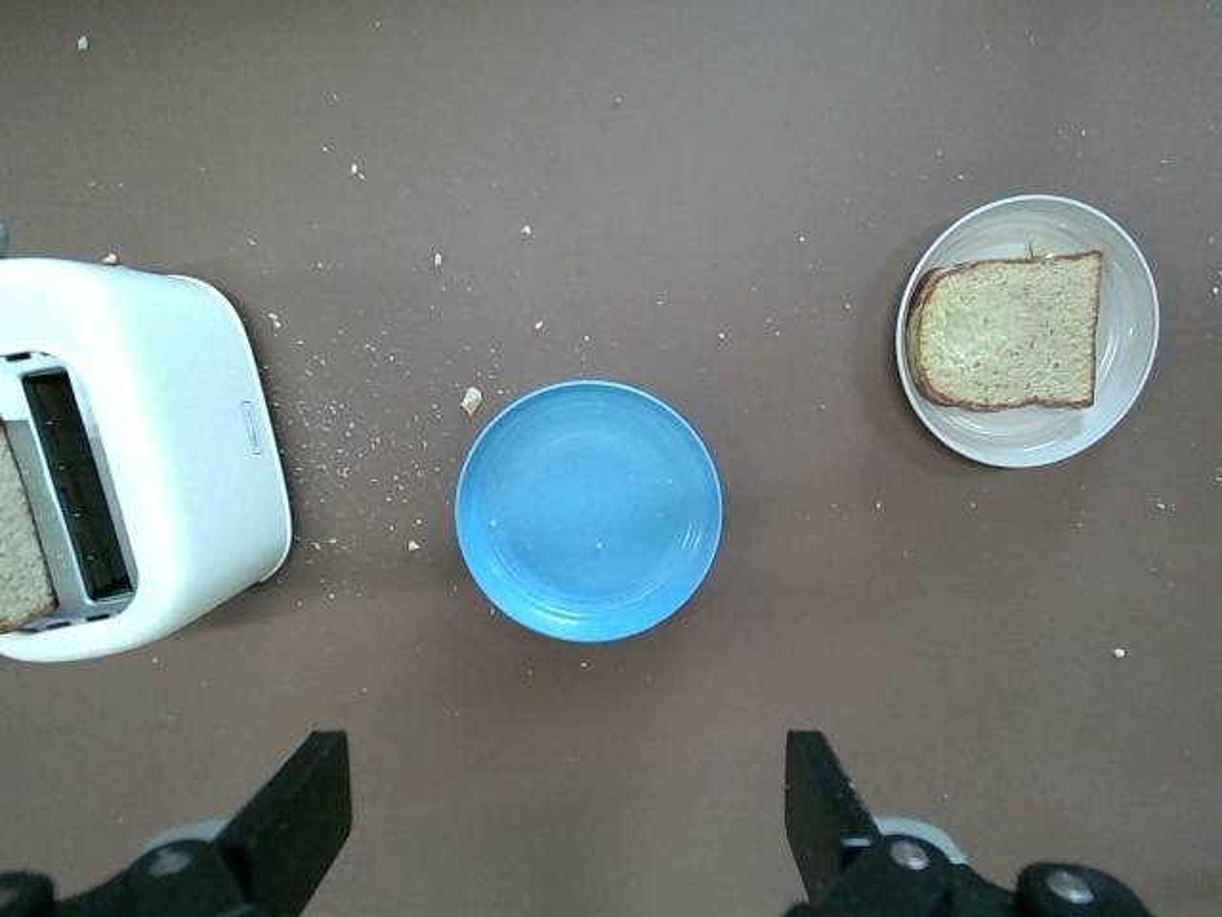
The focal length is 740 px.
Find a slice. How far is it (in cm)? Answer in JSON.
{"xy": [999, 329], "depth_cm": 54.1}
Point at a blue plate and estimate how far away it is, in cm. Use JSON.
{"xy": [587, 507], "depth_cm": 56.8}
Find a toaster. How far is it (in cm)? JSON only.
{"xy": [134, 409], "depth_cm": 39.8}
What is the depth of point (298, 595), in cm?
57.5
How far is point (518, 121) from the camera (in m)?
0.532
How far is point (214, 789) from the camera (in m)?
0.596
